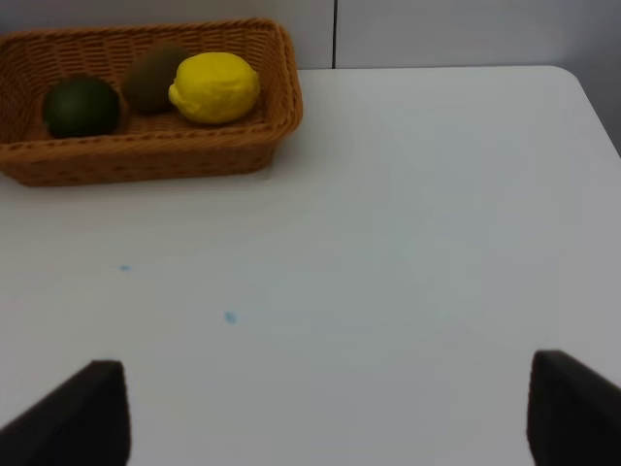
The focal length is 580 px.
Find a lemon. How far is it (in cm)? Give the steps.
Pixel: (214, 89)
Edges: (170, 87), (259, 87)
Size in the image = 259 − 170 = 89 px
True size ≈ 8.4 cm
Depth = focal length × true size ÷ size in the image = 580 × 8.4 ÷ 89 = 54.7 cm
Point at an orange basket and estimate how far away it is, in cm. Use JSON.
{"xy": [160, 146], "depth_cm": 47.9}
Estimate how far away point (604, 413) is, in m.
0.10
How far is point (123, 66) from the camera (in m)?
0.61
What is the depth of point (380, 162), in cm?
56.5
